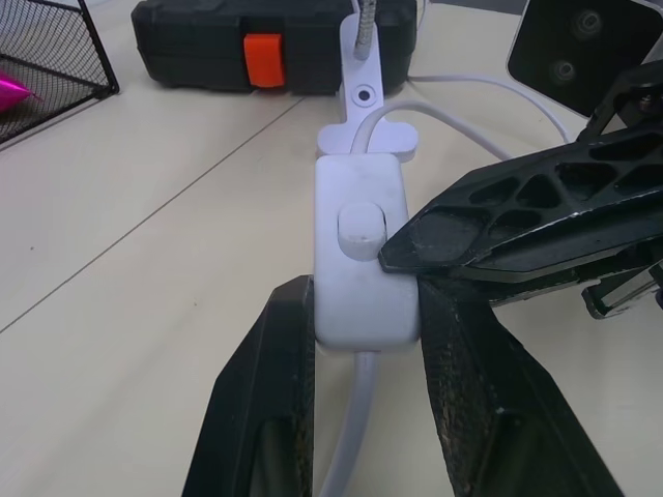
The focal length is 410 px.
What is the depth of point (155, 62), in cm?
35.7
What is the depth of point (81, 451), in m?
0.166
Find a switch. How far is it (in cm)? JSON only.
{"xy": [362, 250], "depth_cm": 8.9}
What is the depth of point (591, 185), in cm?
8.5
